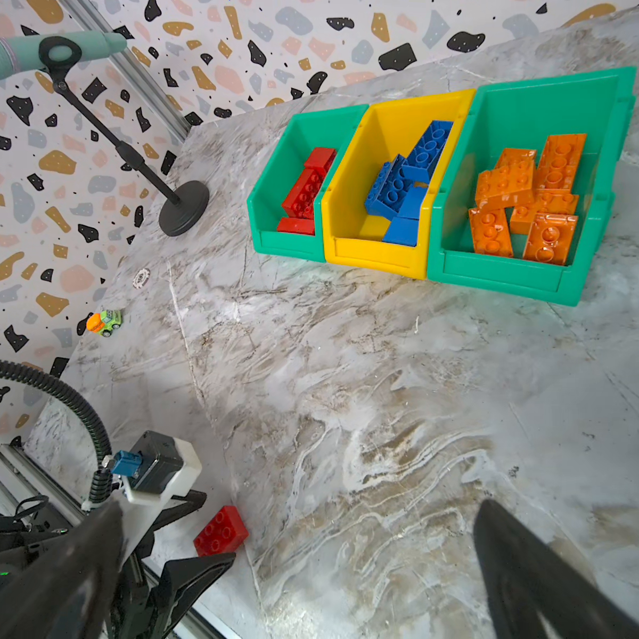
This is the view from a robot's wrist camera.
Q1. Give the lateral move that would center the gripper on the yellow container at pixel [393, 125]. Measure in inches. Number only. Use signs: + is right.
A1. 4.3

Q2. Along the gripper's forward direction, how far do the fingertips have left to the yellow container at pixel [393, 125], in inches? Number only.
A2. 16.4

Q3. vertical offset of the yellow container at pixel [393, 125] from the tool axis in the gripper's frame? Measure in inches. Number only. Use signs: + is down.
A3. -3.5

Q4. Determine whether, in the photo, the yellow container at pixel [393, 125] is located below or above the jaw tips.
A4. above

